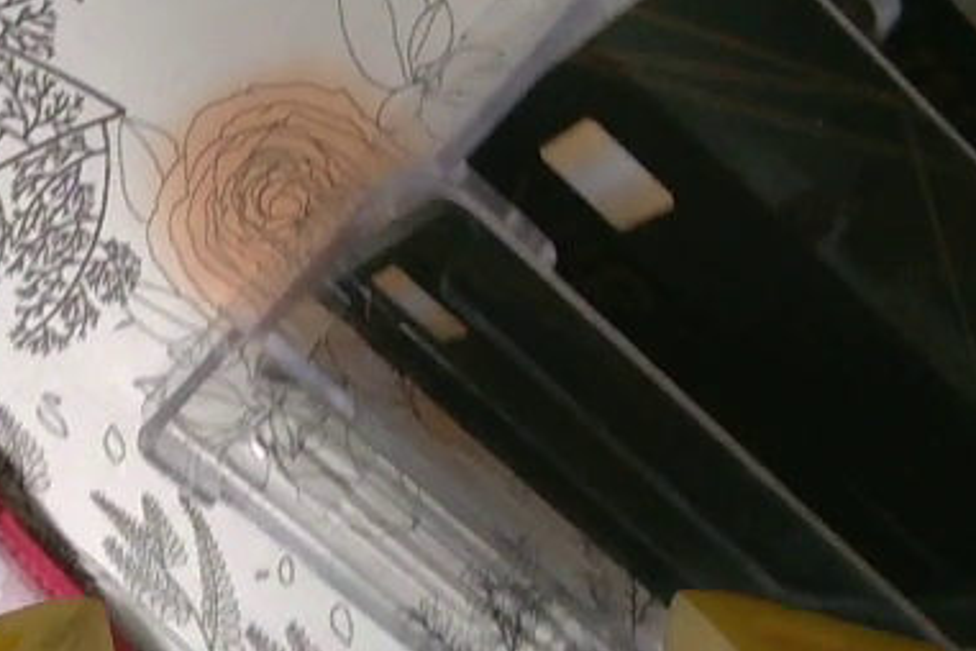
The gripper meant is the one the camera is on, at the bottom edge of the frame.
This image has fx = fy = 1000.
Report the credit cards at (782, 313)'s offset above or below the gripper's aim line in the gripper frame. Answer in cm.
For the arm to point straight at the credit cards at (782, 313), its up/down shift in the end effector's frame is 3.1 centimetres up.
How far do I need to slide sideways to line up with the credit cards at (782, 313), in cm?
Roughly 3.4 centimetres right for the credit cards at (782, 313).
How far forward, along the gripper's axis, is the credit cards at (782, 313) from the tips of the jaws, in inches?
0.3 inches more.
